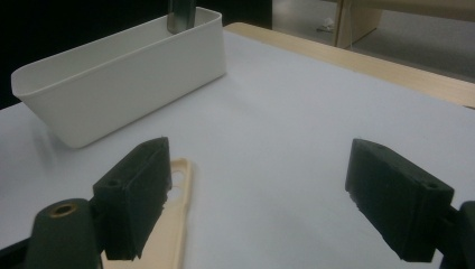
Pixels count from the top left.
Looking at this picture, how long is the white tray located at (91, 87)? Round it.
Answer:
26 centimetres
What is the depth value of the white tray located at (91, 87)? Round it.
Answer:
29 centimetres
